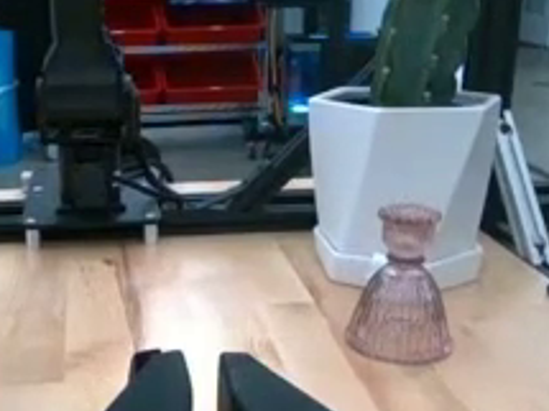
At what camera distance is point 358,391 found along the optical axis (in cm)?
50.2

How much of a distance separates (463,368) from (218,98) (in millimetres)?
4459

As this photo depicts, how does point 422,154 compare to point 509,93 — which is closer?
point 422,154

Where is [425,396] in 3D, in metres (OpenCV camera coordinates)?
(0.086, 0.113, 0.500)

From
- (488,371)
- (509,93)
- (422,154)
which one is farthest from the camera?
(509,93)

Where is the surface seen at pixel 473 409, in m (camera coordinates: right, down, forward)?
(0.111, 0.117, 0.490)

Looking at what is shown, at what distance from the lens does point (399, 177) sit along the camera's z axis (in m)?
0.627

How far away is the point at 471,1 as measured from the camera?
0.634 meters

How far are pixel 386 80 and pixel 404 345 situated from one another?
0.210 metres

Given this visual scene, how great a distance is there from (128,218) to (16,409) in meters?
0.310

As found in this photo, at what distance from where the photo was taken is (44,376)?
0.496 meters

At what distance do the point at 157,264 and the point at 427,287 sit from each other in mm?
242

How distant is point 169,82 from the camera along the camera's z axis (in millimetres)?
4887

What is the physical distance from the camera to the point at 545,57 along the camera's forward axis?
4488mm

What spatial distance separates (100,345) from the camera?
1.769 ft

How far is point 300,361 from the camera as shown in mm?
534

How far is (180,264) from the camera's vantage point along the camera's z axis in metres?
0.696

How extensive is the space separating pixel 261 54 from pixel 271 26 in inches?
7.58

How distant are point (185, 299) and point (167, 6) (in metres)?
4.352

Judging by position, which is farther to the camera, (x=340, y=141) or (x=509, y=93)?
(x=509, y=93)

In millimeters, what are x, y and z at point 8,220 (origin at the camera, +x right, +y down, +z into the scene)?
(-247, 14, 741)

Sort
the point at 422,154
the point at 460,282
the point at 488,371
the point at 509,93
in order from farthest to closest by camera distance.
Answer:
the point at 509,93 → the point at 460,282 → the point at 422,154 → the point at 488,371
